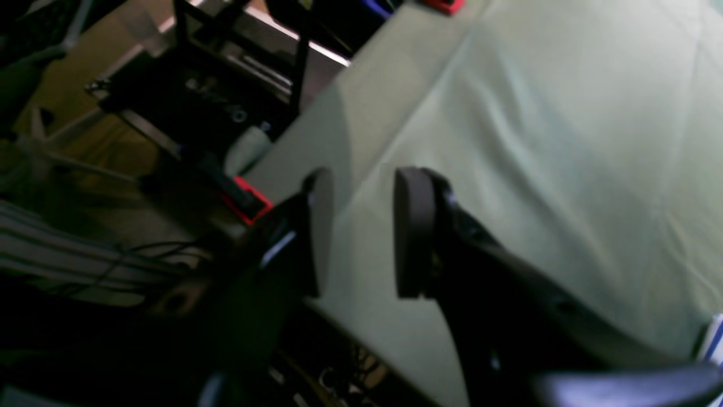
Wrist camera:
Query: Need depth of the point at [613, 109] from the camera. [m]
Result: 0.319 meters
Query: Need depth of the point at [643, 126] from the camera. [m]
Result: 0.310 meters
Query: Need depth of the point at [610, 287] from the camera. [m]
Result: 0.255 meters
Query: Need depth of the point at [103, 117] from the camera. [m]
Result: 1.365 meters
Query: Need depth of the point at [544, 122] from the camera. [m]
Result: 0.319 meters
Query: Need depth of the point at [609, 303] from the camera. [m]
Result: 0.251 meters
